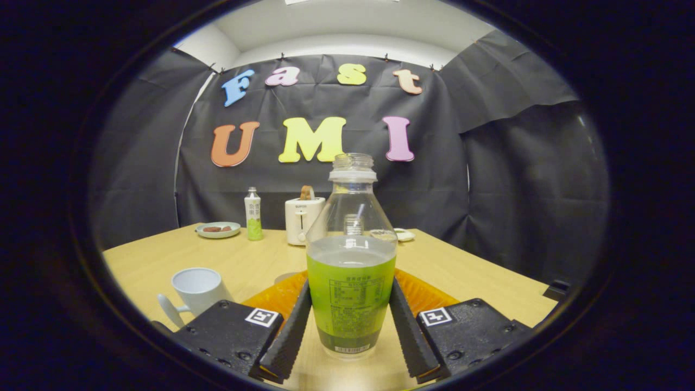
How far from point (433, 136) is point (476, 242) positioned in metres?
0.766

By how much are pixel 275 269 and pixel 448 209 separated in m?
0.914

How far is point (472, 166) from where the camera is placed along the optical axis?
0.850m

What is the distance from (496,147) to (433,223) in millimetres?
622

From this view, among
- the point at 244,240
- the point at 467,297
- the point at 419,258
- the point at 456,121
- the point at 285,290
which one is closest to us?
the point at 285,290

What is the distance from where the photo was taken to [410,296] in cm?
9.3

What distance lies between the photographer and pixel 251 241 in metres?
0.551

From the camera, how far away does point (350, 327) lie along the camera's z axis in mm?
92

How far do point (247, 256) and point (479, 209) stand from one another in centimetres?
111.4

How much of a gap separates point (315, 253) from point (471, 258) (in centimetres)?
47.4

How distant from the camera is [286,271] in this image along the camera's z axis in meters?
0.349

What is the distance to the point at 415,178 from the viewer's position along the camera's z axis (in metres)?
0.890

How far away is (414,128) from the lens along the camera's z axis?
2.876 feet

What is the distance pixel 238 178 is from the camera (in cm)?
81.0

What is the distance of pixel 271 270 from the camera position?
0.341m

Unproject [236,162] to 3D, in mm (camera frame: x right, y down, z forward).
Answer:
(-655, -236, 809)

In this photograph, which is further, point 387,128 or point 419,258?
point 387,128

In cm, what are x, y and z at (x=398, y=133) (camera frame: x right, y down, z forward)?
(25.2, -41.1, 87.8)

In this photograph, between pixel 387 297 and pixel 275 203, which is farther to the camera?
pixel 275 203

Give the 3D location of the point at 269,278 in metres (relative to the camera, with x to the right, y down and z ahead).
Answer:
(-0.175, 0.192, 0.303)

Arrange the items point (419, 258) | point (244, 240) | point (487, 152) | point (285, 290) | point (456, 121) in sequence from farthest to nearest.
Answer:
point (456, 121)
point (487, 152)
point (244, 240)
point (419, 258)
point (285, 290)

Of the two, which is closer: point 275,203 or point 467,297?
point 467,297

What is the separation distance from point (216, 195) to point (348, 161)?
1037 mm
